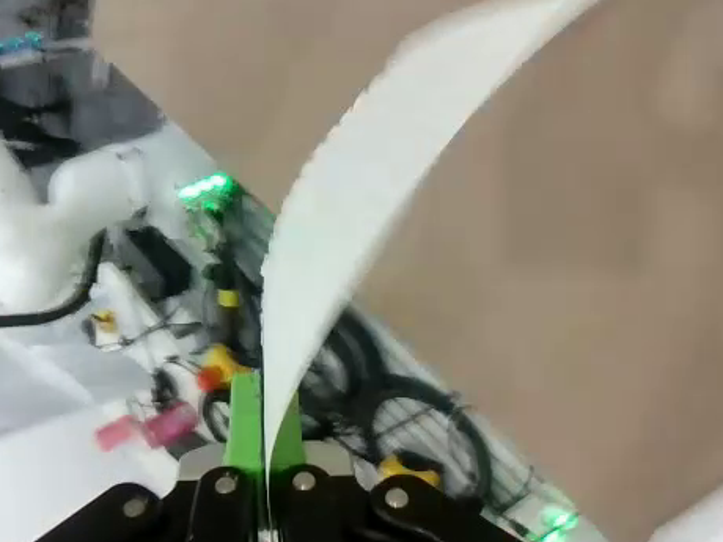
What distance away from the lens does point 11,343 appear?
101.6 cm

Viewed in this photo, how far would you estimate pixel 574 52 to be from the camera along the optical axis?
341mm

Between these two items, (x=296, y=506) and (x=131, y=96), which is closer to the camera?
(x=296, y=506)

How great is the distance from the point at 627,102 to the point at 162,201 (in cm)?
64.2

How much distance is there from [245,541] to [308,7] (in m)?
0.471

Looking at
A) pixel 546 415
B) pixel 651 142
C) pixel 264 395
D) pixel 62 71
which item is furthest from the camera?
pixel 62 71

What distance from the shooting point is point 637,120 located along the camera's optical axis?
0.332 meters

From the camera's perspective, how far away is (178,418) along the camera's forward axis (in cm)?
106.6

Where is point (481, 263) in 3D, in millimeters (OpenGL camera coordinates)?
(96, 6, -451)

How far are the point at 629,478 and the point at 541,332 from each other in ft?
0.494

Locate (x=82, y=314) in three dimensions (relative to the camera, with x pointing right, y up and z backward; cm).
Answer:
(-60.8, -9.6, -114.3)

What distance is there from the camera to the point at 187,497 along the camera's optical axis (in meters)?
0.098

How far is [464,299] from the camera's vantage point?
0.475 metres

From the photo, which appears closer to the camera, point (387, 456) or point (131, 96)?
point (387, 456)

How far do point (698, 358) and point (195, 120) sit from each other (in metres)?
0.563

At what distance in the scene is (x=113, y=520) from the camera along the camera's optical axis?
0.287ft

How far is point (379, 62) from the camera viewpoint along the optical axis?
443mm

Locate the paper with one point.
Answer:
(401,123)
